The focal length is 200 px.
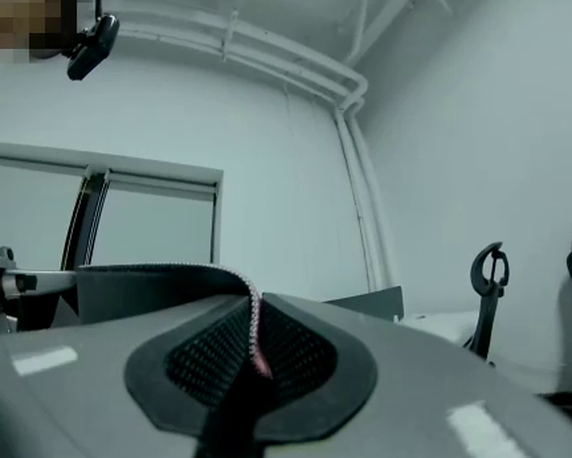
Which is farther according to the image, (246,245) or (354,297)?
(354,297)

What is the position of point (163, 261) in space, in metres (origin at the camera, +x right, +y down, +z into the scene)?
(-0.677, 0.202, 0.997)

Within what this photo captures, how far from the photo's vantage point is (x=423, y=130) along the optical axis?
1.364 m

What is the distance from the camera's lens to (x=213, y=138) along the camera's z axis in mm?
1112

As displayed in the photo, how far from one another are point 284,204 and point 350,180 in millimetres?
738

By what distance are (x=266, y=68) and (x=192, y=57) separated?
66.5 cm

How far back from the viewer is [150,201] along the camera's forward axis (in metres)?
1.016

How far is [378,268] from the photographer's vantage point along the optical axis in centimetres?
141.1

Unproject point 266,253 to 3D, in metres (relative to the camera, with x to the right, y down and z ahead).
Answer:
(-0.104, 0.137, 1.106)

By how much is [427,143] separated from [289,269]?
56.33 inches

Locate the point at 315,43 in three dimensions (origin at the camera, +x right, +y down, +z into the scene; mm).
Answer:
(412, -2060, 1672)

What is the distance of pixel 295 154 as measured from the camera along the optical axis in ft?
4.651

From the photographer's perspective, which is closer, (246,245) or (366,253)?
(246,245)

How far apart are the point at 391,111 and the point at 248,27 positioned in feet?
4.766

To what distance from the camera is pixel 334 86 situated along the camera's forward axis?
154.7 centimetres

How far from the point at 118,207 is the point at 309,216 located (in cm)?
119.2

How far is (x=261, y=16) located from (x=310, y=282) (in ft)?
8.055

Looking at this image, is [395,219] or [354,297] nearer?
[354,297]

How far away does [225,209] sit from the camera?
104.3cm

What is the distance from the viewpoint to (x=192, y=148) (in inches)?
40.44

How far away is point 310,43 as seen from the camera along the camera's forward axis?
1.669m
